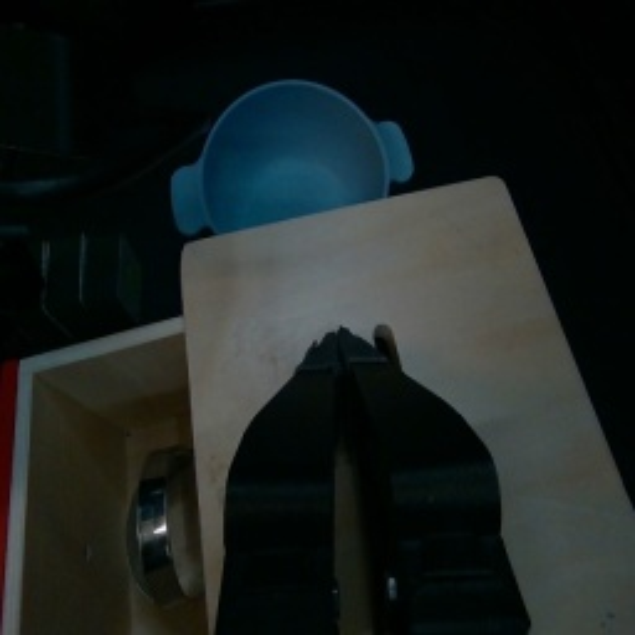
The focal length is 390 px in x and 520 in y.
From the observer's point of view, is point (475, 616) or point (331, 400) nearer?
point (475, 616)

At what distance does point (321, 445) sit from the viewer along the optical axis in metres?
0.08

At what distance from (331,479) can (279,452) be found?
12 mm

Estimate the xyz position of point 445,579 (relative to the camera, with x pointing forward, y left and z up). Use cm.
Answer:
(6.6, -2.2, -3.4)

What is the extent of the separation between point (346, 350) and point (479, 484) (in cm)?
6.1

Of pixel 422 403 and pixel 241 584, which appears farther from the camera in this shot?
pixel 422 403

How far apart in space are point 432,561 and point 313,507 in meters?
0.02

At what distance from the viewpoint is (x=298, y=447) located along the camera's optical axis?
79 mm

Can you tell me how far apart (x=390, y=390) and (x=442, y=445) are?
0.02 metres

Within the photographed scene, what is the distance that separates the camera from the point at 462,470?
0.236 ft

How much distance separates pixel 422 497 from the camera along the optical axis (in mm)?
71

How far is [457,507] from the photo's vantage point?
7.1cm

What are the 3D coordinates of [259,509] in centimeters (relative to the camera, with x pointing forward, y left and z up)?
(7.0, 1.1, -2.6)

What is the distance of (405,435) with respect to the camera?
8.1 cm

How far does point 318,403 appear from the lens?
97 millimetres

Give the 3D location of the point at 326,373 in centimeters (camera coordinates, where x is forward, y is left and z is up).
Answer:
(11.3, -0.3, -1.2)

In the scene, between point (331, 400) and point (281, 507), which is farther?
point (331, 400)

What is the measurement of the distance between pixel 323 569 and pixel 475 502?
2.9 cm

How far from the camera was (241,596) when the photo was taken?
65 millimetres

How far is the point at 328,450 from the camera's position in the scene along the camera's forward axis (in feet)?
0.26
